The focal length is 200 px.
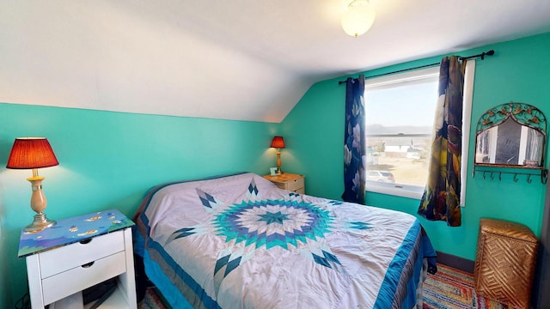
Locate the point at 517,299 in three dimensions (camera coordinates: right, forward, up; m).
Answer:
(1.95, 1.62, -1.17)

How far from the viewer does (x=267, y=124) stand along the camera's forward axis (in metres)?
3.41

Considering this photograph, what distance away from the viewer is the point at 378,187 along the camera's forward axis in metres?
2.62

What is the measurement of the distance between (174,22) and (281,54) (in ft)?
3.25

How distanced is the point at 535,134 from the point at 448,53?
103cm

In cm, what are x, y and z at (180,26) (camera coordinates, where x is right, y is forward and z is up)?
(-68, 146, 93)

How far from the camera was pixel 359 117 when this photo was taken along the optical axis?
259cm

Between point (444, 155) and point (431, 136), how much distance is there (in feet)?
0.80

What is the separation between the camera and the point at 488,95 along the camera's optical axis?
191 cm

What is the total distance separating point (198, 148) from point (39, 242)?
1.51m

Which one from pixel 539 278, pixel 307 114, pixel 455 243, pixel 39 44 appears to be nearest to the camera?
pixel 39 44

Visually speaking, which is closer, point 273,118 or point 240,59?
point 240,59

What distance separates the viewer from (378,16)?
143 centimetres

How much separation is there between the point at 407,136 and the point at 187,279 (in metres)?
2.64

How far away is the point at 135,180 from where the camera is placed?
2039 millimetres

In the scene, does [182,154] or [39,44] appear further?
[182,154]

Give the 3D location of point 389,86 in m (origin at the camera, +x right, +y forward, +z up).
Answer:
(1.42, 2.49, 0.85)

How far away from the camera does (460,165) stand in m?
2.01

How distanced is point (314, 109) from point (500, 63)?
6.38 ft

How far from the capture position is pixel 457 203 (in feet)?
6.59

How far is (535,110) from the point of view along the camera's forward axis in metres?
1.71

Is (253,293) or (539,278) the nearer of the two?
(253,293)

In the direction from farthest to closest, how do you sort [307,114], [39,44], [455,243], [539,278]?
[307,114], [455,243], [539,278], [39,44]
